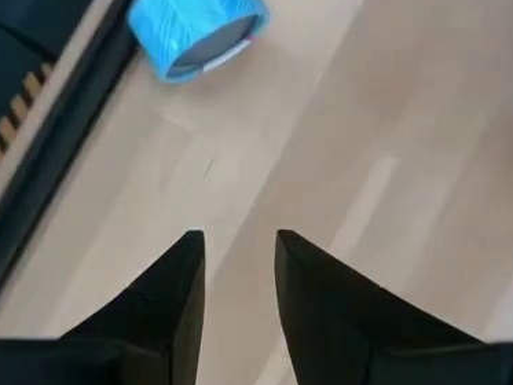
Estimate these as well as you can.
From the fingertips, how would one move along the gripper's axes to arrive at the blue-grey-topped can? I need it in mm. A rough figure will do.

Left 10 millimetres, up 54 millimetres, forward 107 millimetres

